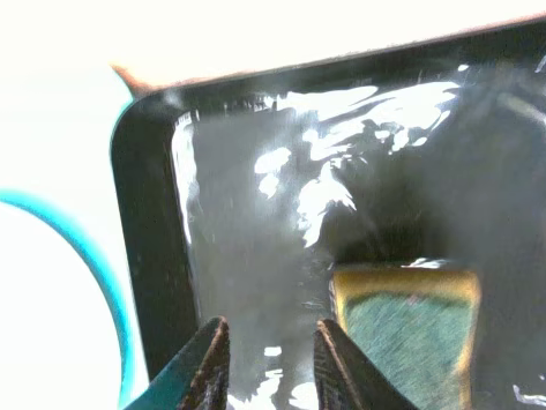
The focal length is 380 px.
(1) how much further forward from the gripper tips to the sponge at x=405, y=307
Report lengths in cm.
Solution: 4.6
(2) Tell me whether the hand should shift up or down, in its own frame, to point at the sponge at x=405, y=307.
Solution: down
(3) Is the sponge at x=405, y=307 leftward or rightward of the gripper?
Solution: right
